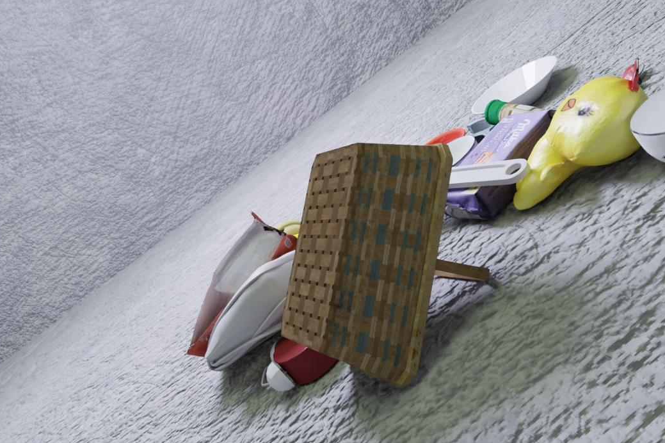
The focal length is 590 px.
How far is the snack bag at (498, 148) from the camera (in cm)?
80.7
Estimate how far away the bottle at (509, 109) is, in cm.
91.3
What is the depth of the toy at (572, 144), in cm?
69.1
